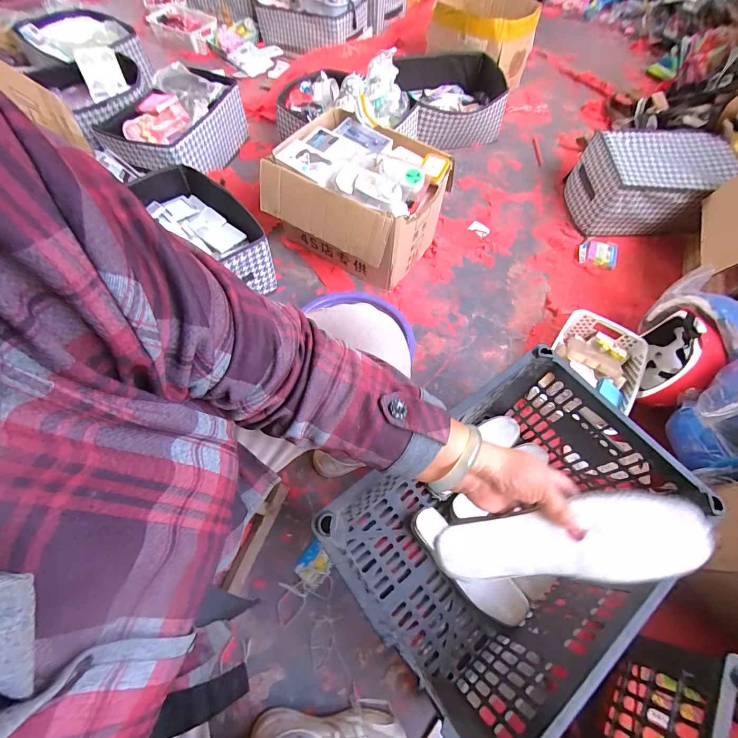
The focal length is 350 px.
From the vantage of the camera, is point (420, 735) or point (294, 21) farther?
point (294, 21)

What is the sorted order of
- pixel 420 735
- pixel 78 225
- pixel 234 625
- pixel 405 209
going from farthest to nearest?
pixel 405 209
pixel 234 625
pixel 420 735
pixel 78 225

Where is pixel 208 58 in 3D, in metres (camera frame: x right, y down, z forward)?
(-0.860, -1.668, 1.903)

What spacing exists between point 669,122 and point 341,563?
1.800m

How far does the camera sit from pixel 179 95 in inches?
48.92

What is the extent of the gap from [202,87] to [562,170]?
1353 millimetres

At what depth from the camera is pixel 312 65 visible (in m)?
1.674

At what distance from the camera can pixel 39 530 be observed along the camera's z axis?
0.502 ft

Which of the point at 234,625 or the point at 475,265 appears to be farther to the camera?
the point at 475,265

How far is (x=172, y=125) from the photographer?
120.8 centimetres

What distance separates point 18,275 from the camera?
134mm

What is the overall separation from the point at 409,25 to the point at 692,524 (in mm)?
2474

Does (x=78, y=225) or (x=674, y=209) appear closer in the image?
(x=78, y=225)

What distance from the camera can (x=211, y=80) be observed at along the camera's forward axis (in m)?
1.321

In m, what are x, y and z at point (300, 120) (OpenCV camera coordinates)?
(-0.232, -0.839, 1.195)

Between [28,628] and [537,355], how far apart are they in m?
0.643

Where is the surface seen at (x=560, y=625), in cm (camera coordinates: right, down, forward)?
(29.1, 39.0, 53.9)

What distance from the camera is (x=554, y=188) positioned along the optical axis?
127.3 cm

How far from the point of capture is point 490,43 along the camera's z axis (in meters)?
1.255

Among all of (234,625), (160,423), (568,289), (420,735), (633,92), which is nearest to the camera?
(160,423)

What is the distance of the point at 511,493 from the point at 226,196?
3.325ft

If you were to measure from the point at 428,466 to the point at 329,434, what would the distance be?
0.103 meters

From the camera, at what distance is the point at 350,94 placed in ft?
3.716
